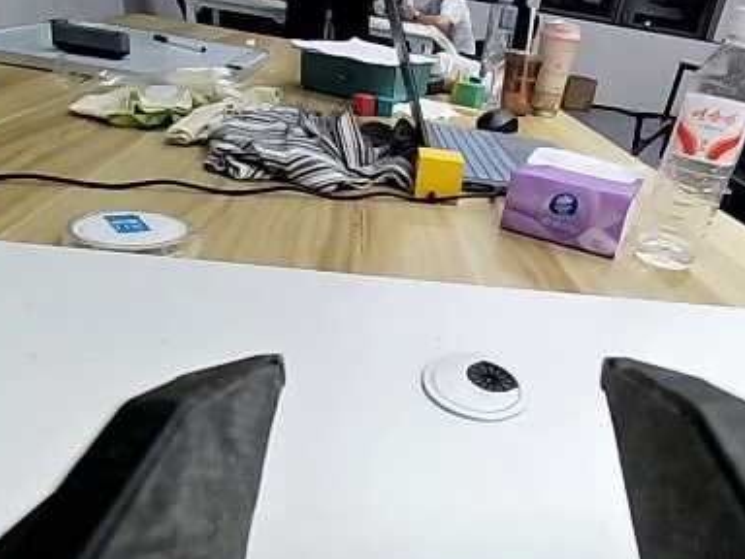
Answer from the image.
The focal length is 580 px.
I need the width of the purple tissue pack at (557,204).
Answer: 11.4 centimeters.
